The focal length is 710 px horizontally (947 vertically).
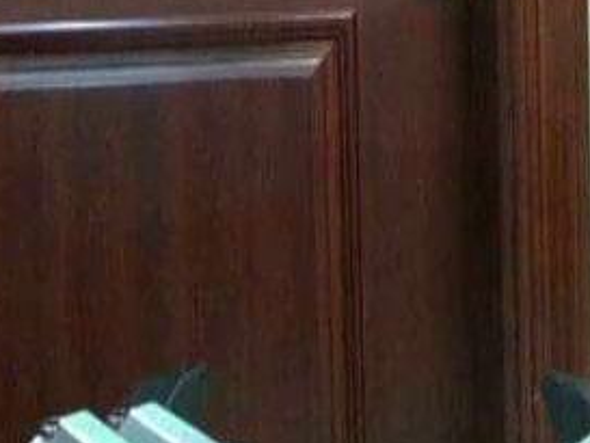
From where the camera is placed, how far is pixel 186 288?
71.4cm

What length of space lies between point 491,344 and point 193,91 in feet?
1.128

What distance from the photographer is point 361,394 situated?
0.719m

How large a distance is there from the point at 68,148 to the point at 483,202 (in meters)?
0.409

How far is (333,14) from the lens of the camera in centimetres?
69.1

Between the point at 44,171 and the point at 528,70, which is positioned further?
the point at 44,171

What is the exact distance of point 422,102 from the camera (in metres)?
0.695

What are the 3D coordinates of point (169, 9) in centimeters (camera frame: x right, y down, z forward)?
(-12.3, -15.9, 69.3)

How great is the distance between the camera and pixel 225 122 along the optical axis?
701 millimetres

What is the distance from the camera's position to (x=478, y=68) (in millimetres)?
655

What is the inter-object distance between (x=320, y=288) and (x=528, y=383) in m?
0.215

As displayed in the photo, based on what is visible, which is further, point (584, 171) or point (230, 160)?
point (230, 160)

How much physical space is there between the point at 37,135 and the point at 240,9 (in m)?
0.221

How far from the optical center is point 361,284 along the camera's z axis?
710 millimetres

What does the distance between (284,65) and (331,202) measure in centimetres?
11.3

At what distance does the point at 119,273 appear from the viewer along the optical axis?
713 mm

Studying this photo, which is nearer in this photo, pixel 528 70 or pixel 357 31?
pixel 528 70

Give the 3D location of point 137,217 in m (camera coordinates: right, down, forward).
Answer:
(-0.155, -0.005, 0.709)

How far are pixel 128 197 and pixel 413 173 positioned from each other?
28.7 centimetres

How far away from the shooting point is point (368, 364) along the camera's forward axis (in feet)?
2.351

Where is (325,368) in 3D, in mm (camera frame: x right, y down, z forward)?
(33, 111, 718)
